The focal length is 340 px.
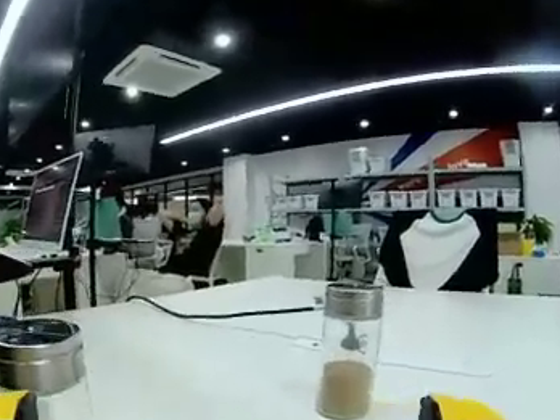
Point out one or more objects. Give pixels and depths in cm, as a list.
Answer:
- pale bottle (49, 417): 10.7 cm
- brown-powder bottle (348, 350): 27.1 cm

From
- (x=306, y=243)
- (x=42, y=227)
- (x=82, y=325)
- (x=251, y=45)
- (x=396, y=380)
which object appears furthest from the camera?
(x=306, y=243)

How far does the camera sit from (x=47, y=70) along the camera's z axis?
2.126 feet

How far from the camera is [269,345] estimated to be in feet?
1.582

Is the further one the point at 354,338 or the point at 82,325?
the point at 82,325

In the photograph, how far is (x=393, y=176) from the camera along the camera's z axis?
5.140 m

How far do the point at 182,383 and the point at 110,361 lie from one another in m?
0.120

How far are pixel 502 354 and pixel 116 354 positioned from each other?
22.05 inches

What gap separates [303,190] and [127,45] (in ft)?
12.536

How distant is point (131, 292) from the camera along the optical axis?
1906 millimetres

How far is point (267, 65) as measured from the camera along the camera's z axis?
12.131ft

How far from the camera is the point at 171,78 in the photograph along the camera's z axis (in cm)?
325.1

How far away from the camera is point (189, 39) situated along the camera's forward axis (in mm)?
2980

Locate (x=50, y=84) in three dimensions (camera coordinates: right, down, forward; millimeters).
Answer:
(-530, -323, 642)

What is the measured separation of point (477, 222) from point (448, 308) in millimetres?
399

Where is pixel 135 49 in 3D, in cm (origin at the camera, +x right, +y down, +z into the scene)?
(-124.2, -151.4, 266.4)

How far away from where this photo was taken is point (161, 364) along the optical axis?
38.1 centimetres

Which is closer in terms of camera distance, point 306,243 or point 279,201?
point 306,243
